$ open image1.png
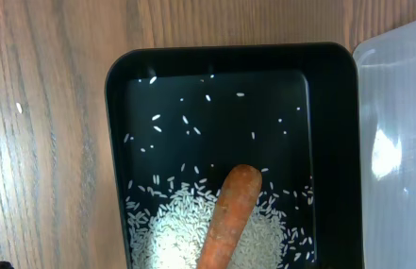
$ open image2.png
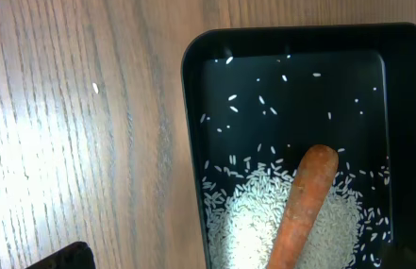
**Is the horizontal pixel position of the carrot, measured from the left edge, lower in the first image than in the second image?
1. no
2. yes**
2.

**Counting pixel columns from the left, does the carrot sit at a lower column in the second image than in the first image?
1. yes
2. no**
2.

